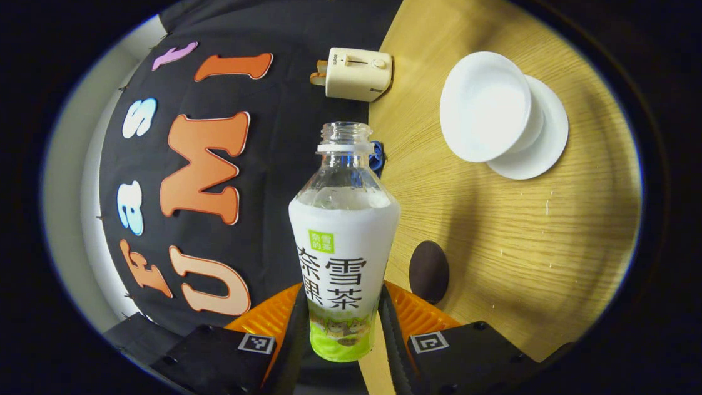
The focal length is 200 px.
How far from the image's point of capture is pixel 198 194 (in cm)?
47.4

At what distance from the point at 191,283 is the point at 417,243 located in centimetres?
74.9

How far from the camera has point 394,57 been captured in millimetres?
367

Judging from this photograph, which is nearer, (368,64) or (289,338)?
(289,338)

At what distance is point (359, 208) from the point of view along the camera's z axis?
0.266ft

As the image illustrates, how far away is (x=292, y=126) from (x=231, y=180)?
257mm

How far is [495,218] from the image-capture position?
0.418 ft

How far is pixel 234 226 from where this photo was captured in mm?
503

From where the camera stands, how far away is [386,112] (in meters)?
0.44

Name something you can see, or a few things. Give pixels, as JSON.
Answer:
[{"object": "water bottle", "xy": [344, 235]}, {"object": "dark round coaster", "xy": [429, 271]}, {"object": "white teacup", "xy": [484, 105]}]

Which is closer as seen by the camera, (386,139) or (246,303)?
(386,139)

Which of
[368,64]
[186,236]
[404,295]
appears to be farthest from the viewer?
[186,236]

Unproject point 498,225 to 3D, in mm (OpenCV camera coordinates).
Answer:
(115, 24, 122)

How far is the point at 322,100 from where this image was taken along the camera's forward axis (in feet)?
1.84

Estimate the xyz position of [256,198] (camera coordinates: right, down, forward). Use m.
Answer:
(-0.263, 0.003, 0.516)

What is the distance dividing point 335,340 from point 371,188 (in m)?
0.12

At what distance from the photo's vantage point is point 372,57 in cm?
35.5

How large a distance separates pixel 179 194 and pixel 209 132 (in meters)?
0.25
